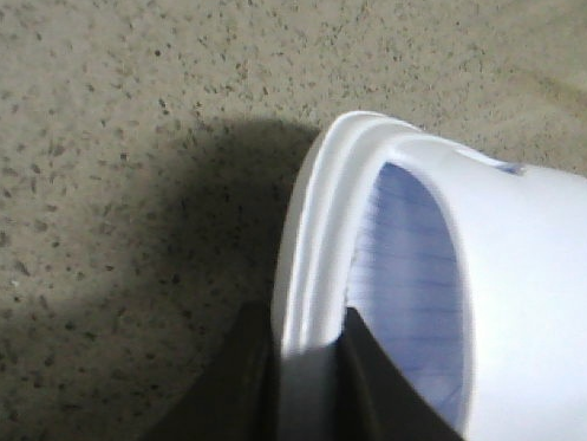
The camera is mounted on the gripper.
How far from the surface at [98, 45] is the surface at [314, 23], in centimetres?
9.3

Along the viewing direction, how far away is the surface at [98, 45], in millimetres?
154

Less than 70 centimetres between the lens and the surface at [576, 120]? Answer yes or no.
Yes

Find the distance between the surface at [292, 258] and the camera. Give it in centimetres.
10.5

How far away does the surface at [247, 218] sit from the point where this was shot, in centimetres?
17.7

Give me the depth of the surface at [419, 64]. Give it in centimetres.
26.5

